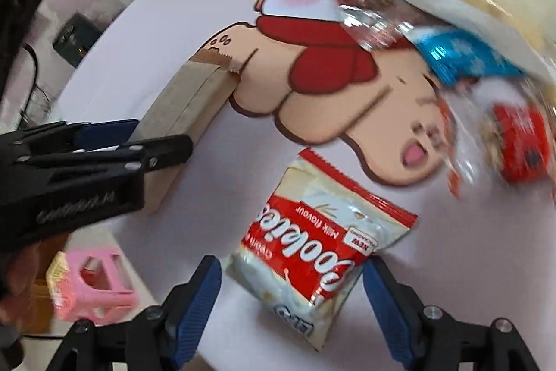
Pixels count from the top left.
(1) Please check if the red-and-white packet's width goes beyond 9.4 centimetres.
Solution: No
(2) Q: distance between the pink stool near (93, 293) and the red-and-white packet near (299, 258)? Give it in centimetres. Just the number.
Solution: 115.2
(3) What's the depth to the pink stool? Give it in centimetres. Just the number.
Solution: 80.7
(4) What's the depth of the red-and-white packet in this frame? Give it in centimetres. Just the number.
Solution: 11.8
